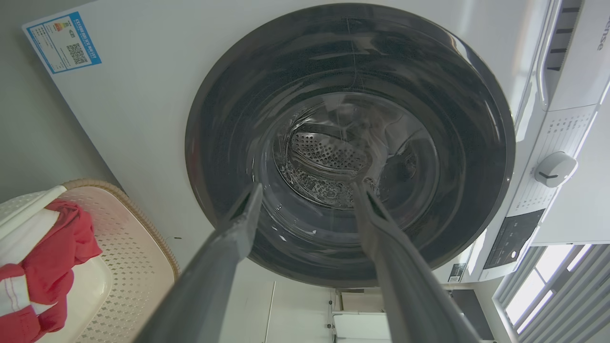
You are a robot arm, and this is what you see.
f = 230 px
Which is the closer of the two, the spot at column 196, row 160 or the basket at column 128, row 266?
the spot at column 196, row 160
Where along the depth axis is the spot at column 445, row 268, counting from the camera? Round it. Write numbers in words.
forty-four centimetres
What's the distance to the spot at column 507, row 137 from the camera position? Round it. Write numbers in words.
twenty-seven centimetres
